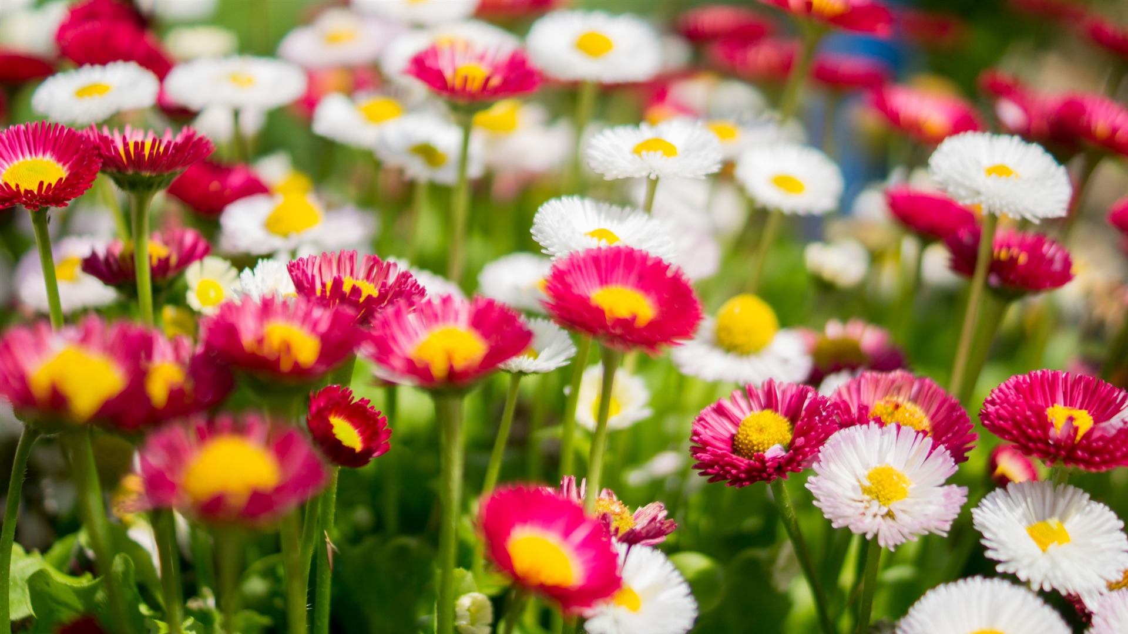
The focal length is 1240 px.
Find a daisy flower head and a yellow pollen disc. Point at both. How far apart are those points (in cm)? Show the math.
Daisy flower head: pixel (228, 471), depth ~ 18.8 cm
Yellow pollen disc: pixel (230, 472), depth ~ 18.8 cm
Offset in the image plane ~ 0.0 cm
Depth offset = 18.8 - 18.8 = 0.0 cm
Straight-line distance = sqrt(offset in the image plane**2 + depth offset**2) = sqrt(0.0**2 + 0.0**2) = 0.0 cm
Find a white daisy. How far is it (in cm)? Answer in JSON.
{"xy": [291, 226], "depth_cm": 32.6}
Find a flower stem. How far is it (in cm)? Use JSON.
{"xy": [973, 302], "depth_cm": 31.1}
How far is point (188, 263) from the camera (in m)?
0.287
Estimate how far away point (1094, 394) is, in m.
0.254
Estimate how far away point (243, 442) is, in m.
0.193
